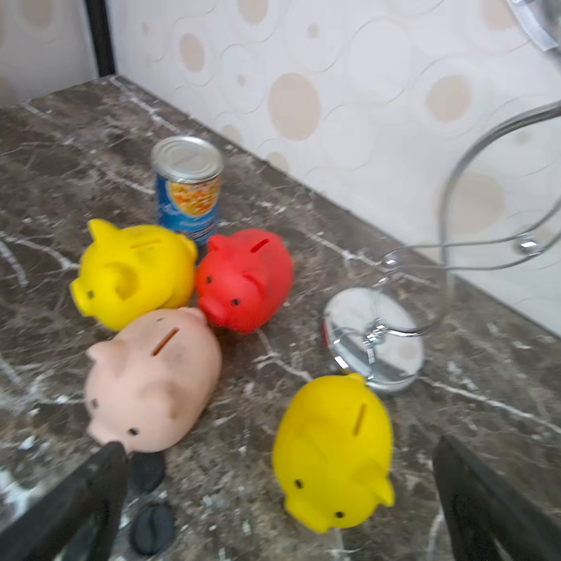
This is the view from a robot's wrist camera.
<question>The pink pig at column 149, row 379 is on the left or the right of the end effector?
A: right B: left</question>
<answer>B</answer>
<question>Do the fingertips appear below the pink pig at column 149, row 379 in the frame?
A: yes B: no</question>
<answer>A</answer>
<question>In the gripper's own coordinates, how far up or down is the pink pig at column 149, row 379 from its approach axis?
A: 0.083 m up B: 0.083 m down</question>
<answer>B</answer>
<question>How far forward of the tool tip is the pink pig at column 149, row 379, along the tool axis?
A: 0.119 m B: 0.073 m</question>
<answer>A</answer>
